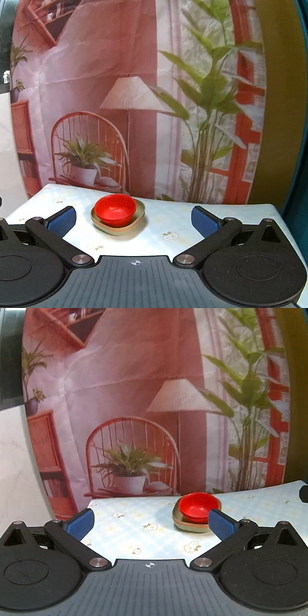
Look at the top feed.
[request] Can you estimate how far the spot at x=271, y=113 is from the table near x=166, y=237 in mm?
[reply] around 561 mm
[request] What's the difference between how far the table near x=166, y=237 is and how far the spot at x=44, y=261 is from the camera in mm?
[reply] around 414 mm
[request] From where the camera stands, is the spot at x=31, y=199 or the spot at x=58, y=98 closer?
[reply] the spot at x=31, y=199
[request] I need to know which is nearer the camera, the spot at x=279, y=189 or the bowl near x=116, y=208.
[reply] the bowl near x=116, y=208
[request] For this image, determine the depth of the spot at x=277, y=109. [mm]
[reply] around 531 mm
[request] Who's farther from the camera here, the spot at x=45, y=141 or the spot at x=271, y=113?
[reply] the spot at x=45, y=141
